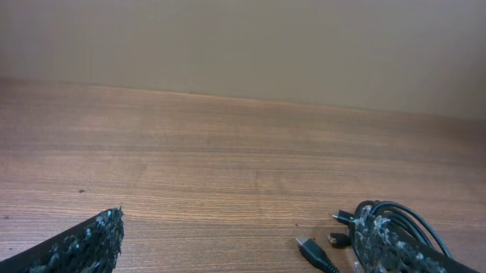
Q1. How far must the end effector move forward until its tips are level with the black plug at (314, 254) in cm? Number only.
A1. 10.7

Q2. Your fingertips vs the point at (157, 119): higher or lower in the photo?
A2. lower

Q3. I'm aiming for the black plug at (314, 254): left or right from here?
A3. right

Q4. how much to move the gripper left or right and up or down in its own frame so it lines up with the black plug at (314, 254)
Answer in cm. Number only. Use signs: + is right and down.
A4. [7.6, 15.3]

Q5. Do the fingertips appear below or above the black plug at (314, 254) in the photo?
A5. above

